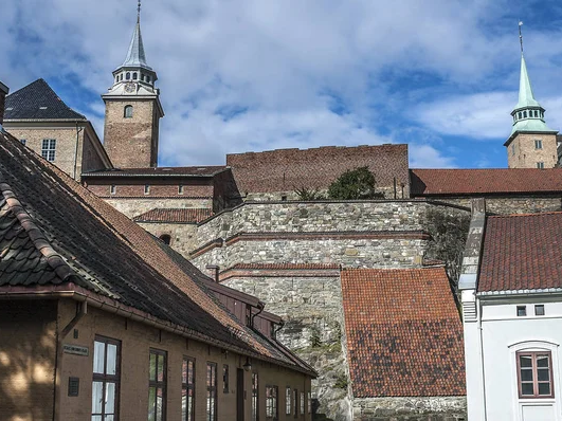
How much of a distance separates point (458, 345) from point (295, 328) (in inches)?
323

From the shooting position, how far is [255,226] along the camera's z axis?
35.3 meters

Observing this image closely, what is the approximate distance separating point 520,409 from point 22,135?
36376 mm

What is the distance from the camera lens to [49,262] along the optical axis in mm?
8011

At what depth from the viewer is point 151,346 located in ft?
36.4

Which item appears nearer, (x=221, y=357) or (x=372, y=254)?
(x=221, y=357)

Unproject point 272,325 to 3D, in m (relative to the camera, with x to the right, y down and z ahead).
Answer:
(-0.30, 4.03, 25.67)

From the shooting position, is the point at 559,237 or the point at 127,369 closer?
the point at 127,369

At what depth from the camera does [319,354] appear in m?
30.8

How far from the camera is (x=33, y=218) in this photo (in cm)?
909

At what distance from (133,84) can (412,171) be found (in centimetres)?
2574

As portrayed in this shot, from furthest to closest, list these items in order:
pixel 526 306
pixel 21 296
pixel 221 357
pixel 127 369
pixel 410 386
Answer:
pixel 410 386, pixel 526 306, pixel 221 357, pixel 127 369, pixel 21 296

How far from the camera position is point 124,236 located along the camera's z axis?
15850mm

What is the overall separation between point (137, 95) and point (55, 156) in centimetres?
1706

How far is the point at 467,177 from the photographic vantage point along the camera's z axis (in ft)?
163

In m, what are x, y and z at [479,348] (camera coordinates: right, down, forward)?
(5.16, 3.58, 19.00)

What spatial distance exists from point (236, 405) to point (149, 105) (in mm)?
47277

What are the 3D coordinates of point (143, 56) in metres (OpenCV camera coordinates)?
(-12.36, -13.83, 65.63)

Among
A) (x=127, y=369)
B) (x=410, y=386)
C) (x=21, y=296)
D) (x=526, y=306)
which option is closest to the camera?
(x=21, y=296)

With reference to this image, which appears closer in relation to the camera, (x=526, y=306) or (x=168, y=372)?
(x=168, y=372)

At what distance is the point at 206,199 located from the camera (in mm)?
45727

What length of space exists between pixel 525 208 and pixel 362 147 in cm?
1145

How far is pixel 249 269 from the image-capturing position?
33.9 metres
